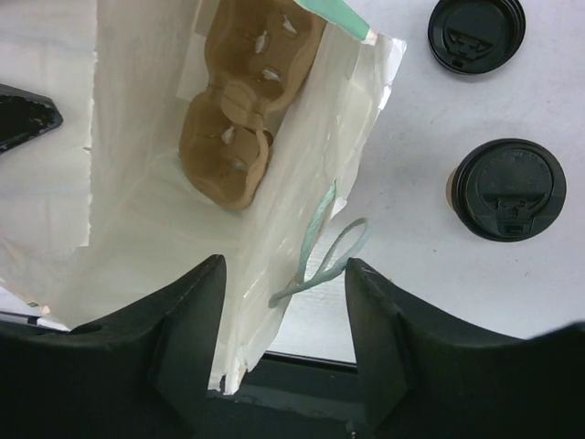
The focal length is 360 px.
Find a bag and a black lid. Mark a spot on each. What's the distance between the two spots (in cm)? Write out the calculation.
Bag: at (78, 258), depth: about 22.1 cm
Black lid: at (473, 34), depth: about 37.0 cm
Difference in the image plane: about 38.8 cm
Depth difference = 37.0 - 22.1 = 14.9 cm
Straight-line distance = sqrt(difference in the image plane^2 + depth difference^2) = sqrt(38.8^2 + 14.9^2) = 41.6 cm
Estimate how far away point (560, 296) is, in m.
0.393
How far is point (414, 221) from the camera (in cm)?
40.9
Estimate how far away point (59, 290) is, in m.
0.212
